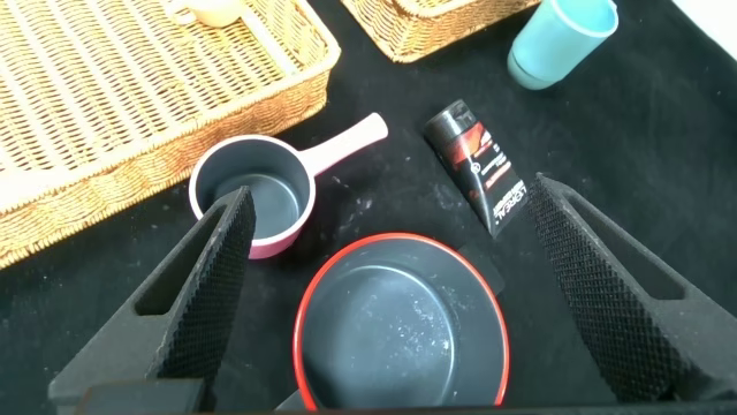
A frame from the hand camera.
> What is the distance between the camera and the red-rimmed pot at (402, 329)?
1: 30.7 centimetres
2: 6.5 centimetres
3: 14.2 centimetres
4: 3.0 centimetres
1: 30.7 centimetres
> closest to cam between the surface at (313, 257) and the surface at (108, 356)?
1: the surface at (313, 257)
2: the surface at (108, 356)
2: the surface at (108, 356)
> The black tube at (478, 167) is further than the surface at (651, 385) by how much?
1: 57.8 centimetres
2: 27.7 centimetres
2: 27.7 centimetres
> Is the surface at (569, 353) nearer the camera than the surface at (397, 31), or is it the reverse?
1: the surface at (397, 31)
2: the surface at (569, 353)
2: the surface at (569, 353)
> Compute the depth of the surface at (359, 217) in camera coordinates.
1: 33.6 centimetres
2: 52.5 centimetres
1: 33.6 centimetres
